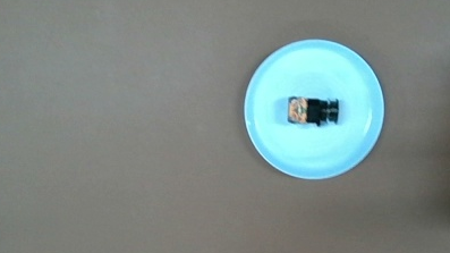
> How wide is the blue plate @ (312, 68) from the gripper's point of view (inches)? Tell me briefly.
Side to side, the width of the blue plate @ (312, 68) is about 7in.
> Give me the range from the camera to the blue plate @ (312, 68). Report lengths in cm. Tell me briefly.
The blue plate @ (312, 68) appears at a camera distance of 60cm.
